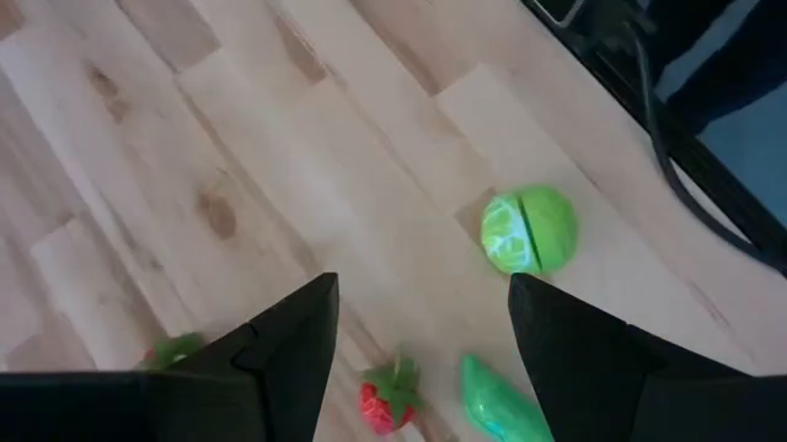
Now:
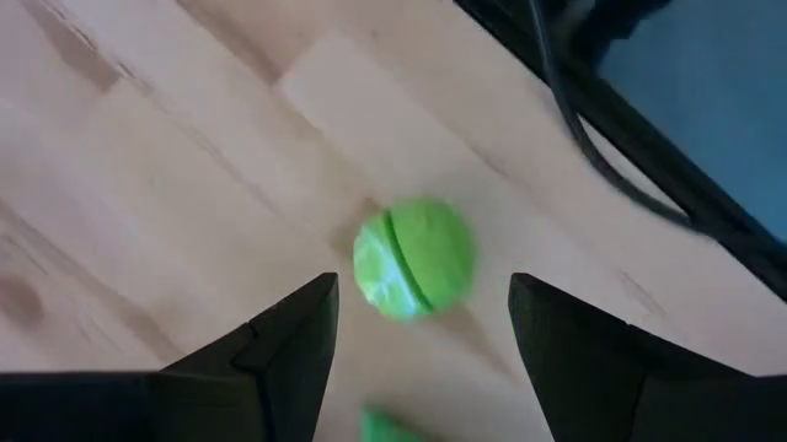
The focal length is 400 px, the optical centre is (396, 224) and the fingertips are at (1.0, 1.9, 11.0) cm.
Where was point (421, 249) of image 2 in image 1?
[544, 218]
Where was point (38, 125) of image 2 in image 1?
[264, 100]
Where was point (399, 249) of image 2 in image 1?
[525, 215]
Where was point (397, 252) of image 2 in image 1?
[524, 217]
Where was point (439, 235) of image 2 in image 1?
[558, 212]
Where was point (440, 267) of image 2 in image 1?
[555, 236]
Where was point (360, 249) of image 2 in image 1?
[492, 212]
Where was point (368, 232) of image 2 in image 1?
[501, 200]
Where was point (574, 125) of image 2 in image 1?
[666, 164]
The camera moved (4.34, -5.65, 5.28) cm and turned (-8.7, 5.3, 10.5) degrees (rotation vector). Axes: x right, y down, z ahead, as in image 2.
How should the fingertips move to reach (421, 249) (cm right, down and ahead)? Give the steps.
Same point in image 1: (544, 218)
Lens distortion: small
Corrected for the turn = (544, 218) rotated by (8.7, -5.3, -10.5) degrees = (497, 135)
Parallax in y = 135 - 249 = -114 px
Pixels from centre = 135 - 224 = -89 px
Depth = (focal length * move down - pixels from centre * move ahead) / parallax = (400 * (-5.65) - (-89) * 5.28) / (-114) = (-2260 - (-469.92)) / (-114) = -1790.08 / (-114) = 15.7 cm
Right of the camera = (x - centre x) * depth / focal length = (421 - 396) * 15.7 / 400 = 1.0 cm
Down from the camera = (y - centre y) * depth / focal length = (249 - 224) * 15.7 / 400 = 1.0 cm
From the fingertips = (right, down, depth) - fingertips = (1.0, 1.0, 15.7) - (1.0, 1.9, 11.0) = (0.0, -0.9, 4.7) cm
Is that point where the fingertips would close? no
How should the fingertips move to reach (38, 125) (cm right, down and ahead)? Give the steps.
Same point in image 1: (264, 100)
Lens distortion: small
Corrected for the turn = (264, 100) rotated by (8.7, -5.3, -10.5) degrees = (184, 56)
Parallax in x = 184 - 38 = 146 px
Pixels from centre = 184 - 396 = -212 px
Depth = (focal length * move right - pixels from centre * move ahead) / parallax = (400 * 4.34 - (-212) * 5.28) / 146 = (1736 - (-1119.36)) / 146 = 2855.36 / 146 = 19.6 cm
Right of the camera: about -17.8 cm
Down from the camera: about -4.9 cm
From the fingertips = (right, down, depth) - fingertips = (-17.8, -4.9, 19.6) - (1.0, 1.9, 11.0) = (-18.8, -6.8, 8.6) cm
Is that point where the fingertips would close? no
